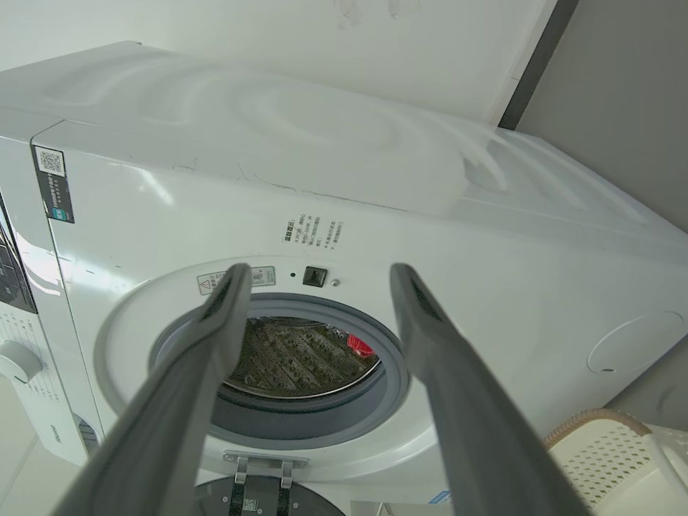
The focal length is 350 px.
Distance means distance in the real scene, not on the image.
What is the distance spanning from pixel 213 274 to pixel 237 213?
0.092 m

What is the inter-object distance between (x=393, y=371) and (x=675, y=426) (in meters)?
0.361

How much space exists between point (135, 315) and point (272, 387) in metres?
0.352

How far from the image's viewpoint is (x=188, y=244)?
0.305 m

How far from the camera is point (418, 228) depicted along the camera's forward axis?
1.031 ft

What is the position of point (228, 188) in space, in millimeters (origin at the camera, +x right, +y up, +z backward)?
(-93, 56, -277)

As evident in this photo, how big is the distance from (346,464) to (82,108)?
2.087ft

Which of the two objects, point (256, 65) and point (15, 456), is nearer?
point (256, 65)

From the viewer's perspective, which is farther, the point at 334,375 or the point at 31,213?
the point at 334,375

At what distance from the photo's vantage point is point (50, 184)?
26.4cm

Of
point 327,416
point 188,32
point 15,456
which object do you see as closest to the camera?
point 327,416

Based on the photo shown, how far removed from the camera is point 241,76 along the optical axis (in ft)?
1.901

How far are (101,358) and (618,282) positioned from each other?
0.586 metres

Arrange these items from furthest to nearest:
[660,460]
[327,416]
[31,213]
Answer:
[327,416] → [660,460] → [31,213]

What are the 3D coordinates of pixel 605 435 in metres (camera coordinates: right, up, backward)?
(0.309, -0.209, -0.429)

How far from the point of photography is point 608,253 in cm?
35.6

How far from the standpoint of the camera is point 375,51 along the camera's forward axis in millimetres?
753

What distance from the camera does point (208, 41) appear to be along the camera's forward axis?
2.326 feet

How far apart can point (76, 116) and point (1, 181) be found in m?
0.082

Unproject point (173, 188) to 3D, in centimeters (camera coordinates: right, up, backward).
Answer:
(-13.7, 5.6, -27.3)

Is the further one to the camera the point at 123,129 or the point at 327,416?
the point at 327,416

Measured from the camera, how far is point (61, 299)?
1.108ft

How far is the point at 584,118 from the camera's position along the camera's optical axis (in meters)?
0.683
